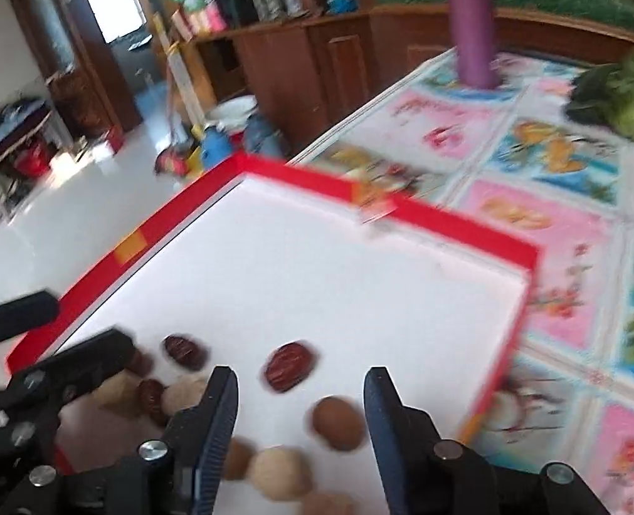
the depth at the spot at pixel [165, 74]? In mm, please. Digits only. 1909
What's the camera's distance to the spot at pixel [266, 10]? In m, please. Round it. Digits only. 1.48
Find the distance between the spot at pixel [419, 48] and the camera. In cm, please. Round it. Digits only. 122
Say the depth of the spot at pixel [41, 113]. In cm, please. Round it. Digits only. 264
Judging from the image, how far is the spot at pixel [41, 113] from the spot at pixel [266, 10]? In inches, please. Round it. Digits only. 99
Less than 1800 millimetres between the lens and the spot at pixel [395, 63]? yes
